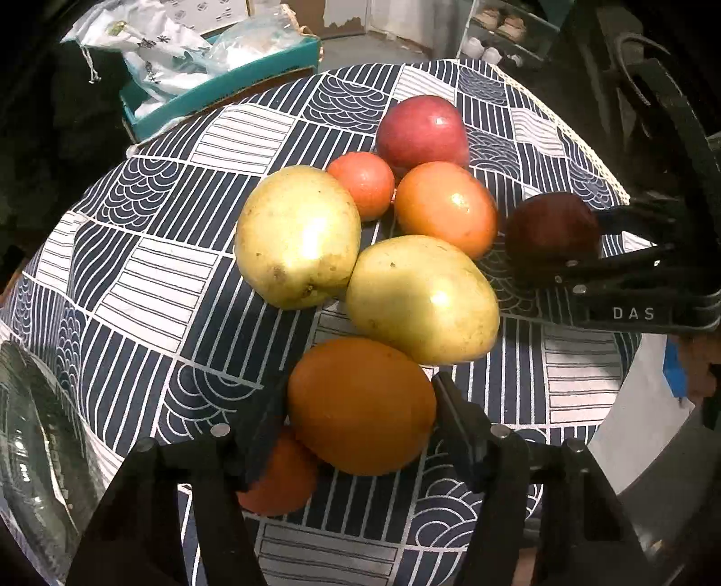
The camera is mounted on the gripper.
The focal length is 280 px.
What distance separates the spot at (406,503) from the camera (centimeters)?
11
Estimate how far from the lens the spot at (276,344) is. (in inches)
6
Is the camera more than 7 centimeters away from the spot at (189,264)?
Yes.
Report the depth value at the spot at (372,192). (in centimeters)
15
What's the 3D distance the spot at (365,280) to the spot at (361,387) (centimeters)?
5
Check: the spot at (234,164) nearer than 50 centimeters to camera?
Yes.
